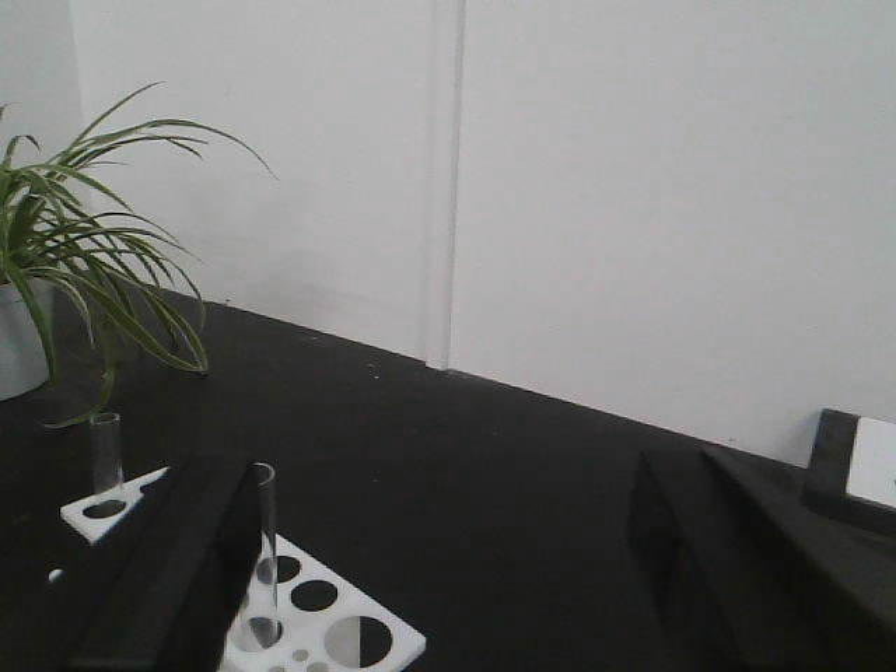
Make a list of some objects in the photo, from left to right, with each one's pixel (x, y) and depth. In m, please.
green potted plant: [65, 230], 0.715 m
clear plastic tube: [105, 431], 0.395 m
clear plastic tube: [256, 627], 0.322 m
white tube rack: [325, 640], 0.318 m

